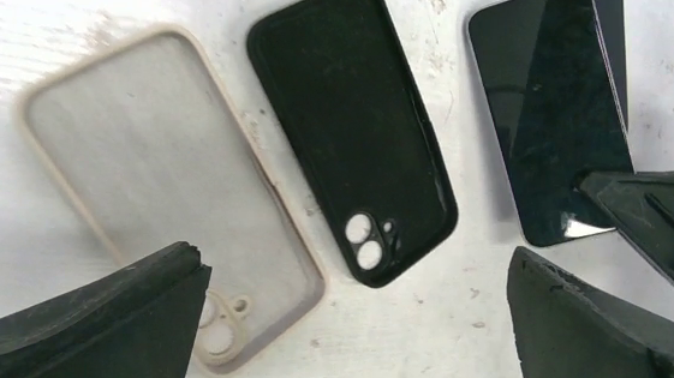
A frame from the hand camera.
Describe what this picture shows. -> A pale-rimmed translucent phone case, a black phone case and a dark, glossy phone-like object lie on a worn white surface, with dark gripper parts at the edges.
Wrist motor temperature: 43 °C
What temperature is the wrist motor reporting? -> The wrist motor is reporting 43 °C.
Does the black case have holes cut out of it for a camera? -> Yes, it does.
how far the empty black phone case at pixel x=351, y=131 from gripper fingers
(Unit: cm) Round it. Leave out the unit. -> 13
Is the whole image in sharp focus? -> No, it's somewhat soft, with the left side looking blurry.
